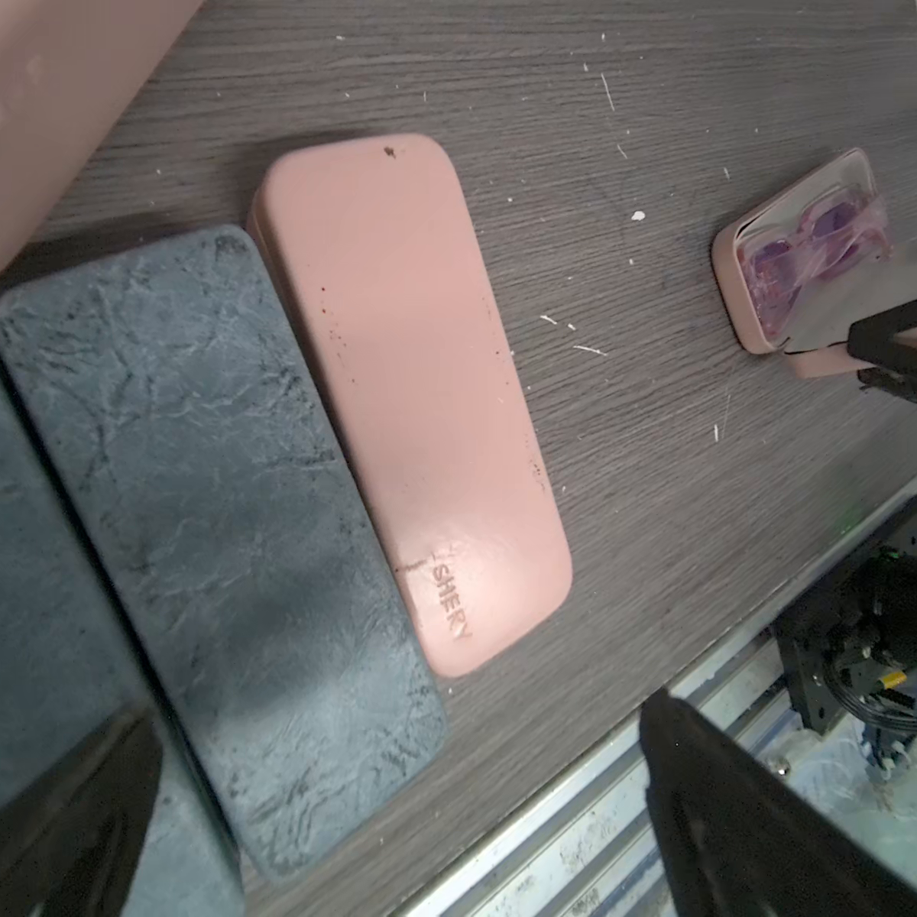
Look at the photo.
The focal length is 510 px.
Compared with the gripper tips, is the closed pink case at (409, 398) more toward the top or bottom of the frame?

top

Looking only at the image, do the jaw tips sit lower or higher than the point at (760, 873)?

higher

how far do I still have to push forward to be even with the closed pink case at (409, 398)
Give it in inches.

3.3

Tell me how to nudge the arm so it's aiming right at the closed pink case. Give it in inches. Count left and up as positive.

[-0.2, 1.1]

